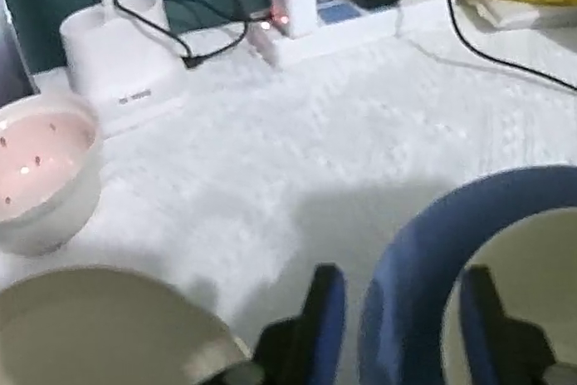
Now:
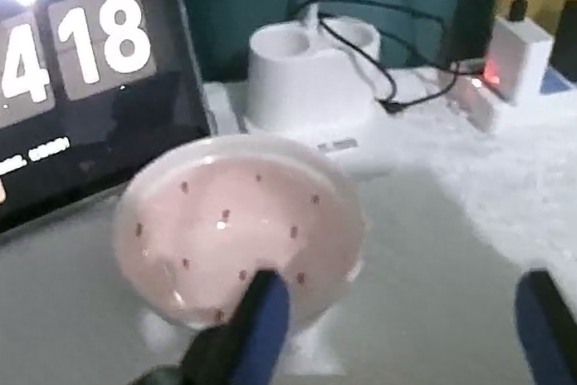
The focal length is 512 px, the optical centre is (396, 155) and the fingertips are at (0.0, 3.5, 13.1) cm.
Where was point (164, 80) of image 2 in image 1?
[0, 67]
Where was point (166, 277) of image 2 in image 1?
out of view
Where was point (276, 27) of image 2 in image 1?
[84, 10]
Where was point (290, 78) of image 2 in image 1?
[90, 49]
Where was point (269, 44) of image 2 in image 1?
[75, 25]
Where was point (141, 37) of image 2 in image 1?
out of view
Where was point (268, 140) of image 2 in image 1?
[56, 97]
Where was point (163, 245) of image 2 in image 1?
out of view
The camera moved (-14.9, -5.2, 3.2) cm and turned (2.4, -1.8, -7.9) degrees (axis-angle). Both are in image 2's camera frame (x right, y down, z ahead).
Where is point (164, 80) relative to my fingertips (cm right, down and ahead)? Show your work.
Match in image 1: (0, 67)
Lens distortion: too large to triangulate
Estimated depth ~ 29.0 cm
Right of the camera ~ -14.3 cm
Down from the camera ~ -4.6 cm
Offset = (right, down, depth) - fingertips = (-14.3, -4.6, 29.0) - (0.0, 3.5, 13.1) = (-14.3, -8.1, 15.9) cm
Between the fingers? no
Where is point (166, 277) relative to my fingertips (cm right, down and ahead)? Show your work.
Match in image 1: out of view, so can't triangulate
Estimated depth ~ 23.4 cm
Right of the camera ~ -11.6 cm
Down from the camera ~ 6.2 cm
Offset = (right, down, depth) - fingertips = (-11.6, 6.2, 23.4) - (0.0, 3.5, 13.1) = (-11.6, 2.7, 10.3) cm
Between the fingers? no
